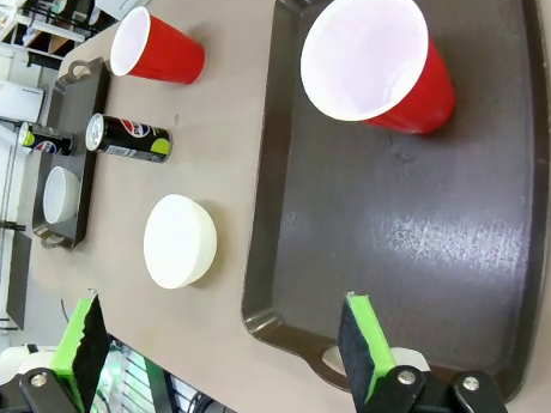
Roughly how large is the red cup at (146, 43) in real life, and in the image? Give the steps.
True size ~ 13.2 cm
Opposite edges: (113, 39), (204, 51)
Size in the image = sqrt((204 - 113)**2 + (51 - 39)**2) = 92 px
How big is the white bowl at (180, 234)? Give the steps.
True size ~ 10.7 cm
Opposite edges: (180, 195), (180, 286)
Size in the image = 286 - 195 = 91 px
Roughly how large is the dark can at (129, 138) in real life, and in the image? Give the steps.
True size ~ 12.6 cm
Opposite edges: (86, 130), (172, 147)
Size in the image = sqrt((172 - 86)**2 + (147 - 130)**2) = 88 px
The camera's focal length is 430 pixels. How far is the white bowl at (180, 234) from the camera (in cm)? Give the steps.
Depth = focal length * true size / size in the image = 430 * 10.7 / 91 = 50.6 cm
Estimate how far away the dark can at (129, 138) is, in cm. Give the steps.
Depth = focal length * true size / size in the image = 430 * 12.6 / 88 = 61.6 cm
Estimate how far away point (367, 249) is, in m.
0.367
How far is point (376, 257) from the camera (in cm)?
35.9
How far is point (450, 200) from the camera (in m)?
0.314
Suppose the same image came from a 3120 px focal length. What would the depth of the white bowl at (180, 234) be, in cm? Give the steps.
Depth = focal length * true size / size in the image = 3120 * 10.7 / 91 = 366.9 cm
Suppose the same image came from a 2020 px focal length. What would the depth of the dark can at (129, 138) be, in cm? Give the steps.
Depth = focal length * true size / size in the image = 2020 * 12.6 / 88 = 289.2 cm
